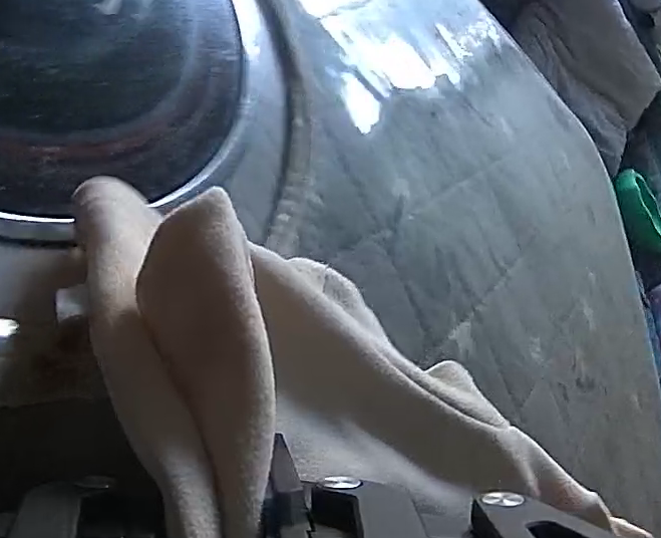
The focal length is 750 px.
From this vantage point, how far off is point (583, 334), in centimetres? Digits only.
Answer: 48.7
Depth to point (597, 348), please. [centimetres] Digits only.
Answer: 50.0
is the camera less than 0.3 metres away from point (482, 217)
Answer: No.
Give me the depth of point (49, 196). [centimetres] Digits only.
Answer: 18.6
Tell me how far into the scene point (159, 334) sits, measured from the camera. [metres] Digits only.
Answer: 0.132
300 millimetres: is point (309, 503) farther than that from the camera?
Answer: No.
